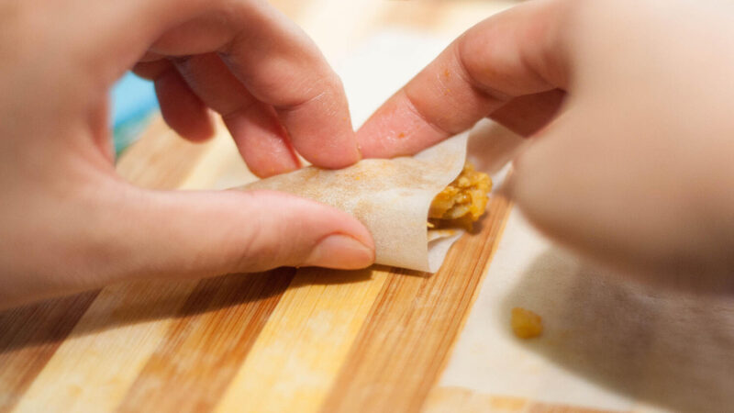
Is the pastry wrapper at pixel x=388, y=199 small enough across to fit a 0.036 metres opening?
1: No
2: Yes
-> 2: Yes
